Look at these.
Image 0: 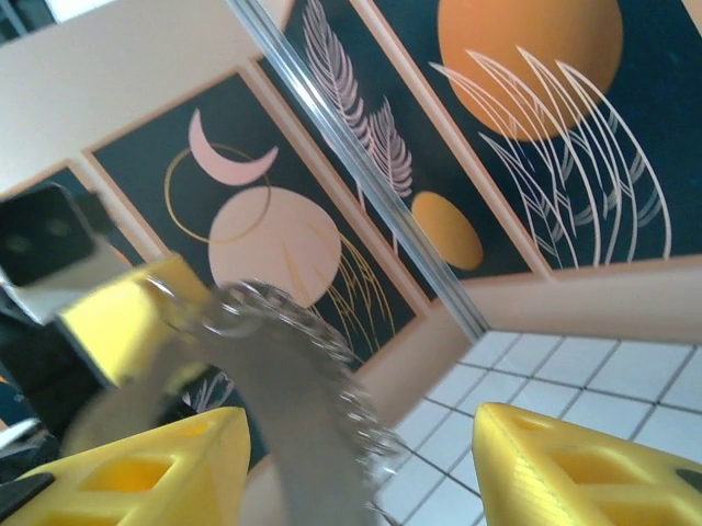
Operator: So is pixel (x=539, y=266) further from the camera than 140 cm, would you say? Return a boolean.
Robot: false
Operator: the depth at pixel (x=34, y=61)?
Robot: ~71.2 cm
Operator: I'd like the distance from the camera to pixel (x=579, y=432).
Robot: ~7.4 cm
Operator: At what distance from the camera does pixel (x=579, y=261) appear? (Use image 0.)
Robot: ~62.3 cm
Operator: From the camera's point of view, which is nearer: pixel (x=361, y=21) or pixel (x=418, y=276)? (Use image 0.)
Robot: pixel (x=361, y=21)
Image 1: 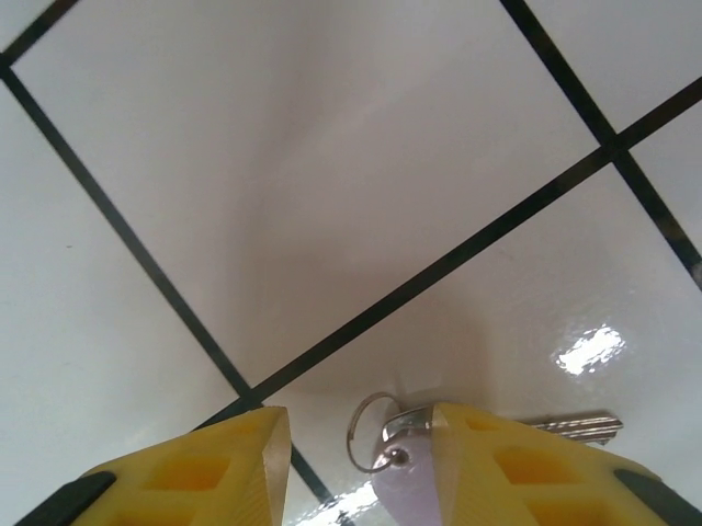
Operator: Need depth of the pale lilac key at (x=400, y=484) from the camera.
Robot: ~10.3 cm
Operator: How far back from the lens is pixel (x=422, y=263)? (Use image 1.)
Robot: ~9.8 cm
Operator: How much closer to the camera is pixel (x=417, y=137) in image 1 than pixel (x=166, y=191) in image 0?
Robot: 67.6 cm
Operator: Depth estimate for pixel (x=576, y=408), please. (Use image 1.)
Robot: ~9.8 cm
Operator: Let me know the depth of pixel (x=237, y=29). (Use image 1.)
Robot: ~9.6 cm
